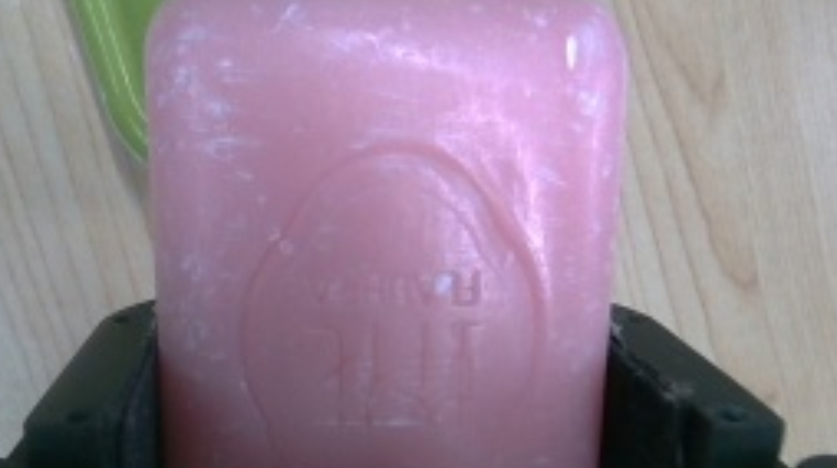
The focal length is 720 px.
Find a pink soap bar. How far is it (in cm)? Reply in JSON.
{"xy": [383, 120], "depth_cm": 6.6}
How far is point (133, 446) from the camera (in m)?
0.069
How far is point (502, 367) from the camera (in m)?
0.072
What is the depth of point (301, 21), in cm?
6.4
